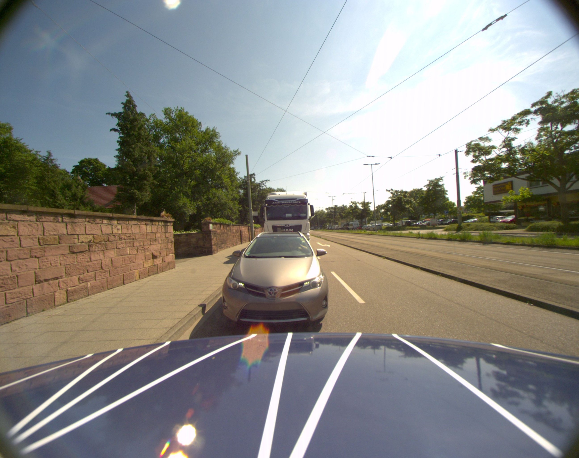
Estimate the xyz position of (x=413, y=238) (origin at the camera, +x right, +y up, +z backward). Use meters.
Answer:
(11.19, -0.66, -18.47)

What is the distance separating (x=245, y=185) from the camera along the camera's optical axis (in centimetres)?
3699

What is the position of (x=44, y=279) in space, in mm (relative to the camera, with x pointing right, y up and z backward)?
(-4659, -902, -3841)

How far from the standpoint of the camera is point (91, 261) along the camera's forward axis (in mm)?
4772

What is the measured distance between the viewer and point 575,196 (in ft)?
71.3

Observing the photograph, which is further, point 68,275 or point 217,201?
point 217,201

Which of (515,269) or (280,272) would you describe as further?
(515,269)

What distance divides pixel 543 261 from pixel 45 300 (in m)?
14.0

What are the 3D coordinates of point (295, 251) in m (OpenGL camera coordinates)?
(0.13, -0.49, -4.85)

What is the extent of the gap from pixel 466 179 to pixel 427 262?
19.7 metres

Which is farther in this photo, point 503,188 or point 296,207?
point 503,188

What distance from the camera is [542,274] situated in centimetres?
562

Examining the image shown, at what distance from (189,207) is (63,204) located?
1018 cm

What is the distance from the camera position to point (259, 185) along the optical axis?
3803 centimetres

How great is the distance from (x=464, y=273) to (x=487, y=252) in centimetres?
506

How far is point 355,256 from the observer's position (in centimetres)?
1143

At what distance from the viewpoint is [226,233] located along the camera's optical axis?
629 inches

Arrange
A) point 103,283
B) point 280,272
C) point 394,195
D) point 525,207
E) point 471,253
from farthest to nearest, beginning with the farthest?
point 394,195, point 525,207, point 471,253, point 103,283, point 280,272

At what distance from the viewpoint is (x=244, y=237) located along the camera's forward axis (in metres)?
21.7

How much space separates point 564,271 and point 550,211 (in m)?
29.2

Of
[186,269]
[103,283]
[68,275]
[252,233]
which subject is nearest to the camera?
[68,275]

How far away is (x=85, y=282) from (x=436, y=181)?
48257 millimetres

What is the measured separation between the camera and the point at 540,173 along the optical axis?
1643 cm
